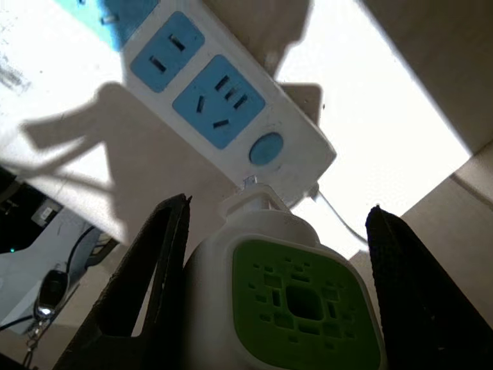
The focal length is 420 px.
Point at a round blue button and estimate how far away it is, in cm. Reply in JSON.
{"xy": [266, 148], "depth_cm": 21.9}
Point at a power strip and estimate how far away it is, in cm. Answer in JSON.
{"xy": [243, 122], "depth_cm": 20.9}
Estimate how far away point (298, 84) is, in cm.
23.2
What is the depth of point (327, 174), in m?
0.264
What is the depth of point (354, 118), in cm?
24.8
